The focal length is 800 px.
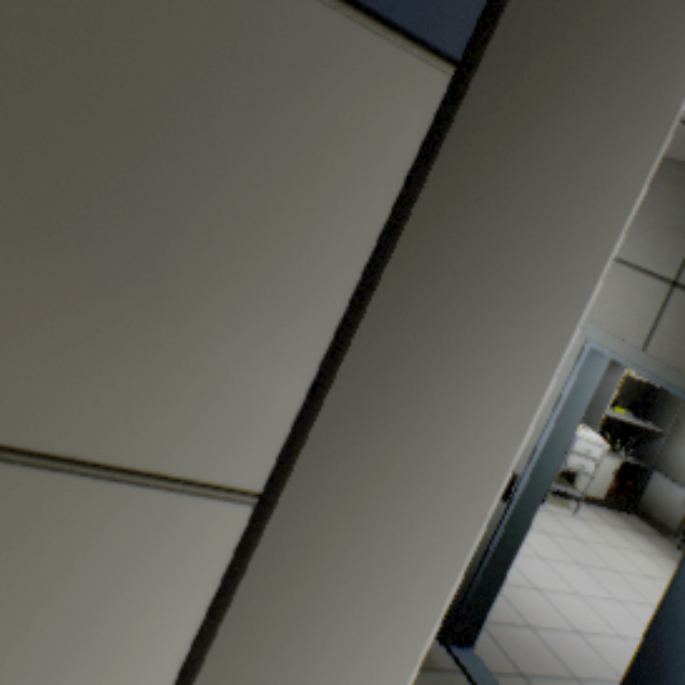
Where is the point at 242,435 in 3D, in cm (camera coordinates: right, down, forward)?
(-10, 9, 86)

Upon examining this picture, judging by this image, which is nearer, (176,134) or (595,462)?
(176,134)

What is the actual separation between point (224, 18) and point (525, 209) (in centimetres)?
38

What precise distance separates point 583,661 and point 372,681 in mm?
5417

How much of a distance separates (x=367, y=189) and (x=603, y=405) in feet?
29.3

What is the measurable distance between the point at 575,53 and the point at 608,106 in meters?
0.08

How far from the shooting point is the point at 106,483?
82 centimetres

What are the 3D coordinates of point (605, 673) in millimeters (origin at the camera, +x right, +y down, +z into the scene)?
(1841, 2228, 5851)

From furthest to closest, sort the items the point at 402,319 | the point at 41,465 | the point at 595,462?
1. the point at 595,462
2. the point at 402,319
3. the point at 41,465

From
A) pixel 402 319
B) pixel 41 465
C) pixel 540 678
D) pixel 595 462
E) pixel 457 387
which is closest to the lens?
pixel 41 465

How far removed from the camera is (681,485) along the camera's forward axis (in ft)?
31.4

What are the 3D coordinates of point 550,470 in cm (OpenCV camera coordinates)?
(130, 75, 505)

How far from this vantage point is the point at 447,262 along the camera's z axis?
85 centimetres

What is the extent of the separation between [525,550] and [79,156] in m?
7.20

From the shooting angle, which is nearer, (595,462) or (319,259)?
(319,259)

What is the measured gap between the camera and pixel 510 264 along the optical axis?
88 cm

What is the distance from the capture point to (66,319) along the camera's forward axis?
2.43 ft

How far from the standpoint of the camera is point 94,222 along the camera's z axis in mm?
714

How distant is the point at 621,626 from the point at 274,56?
690cm

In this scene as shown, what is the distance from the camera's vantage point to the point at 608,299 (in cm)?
478

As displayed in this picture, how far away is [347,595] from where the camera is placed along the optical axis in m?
0.96

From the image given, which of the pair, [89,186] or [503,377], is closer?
[89,186]

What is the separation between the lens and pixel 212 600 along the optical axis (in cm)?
92
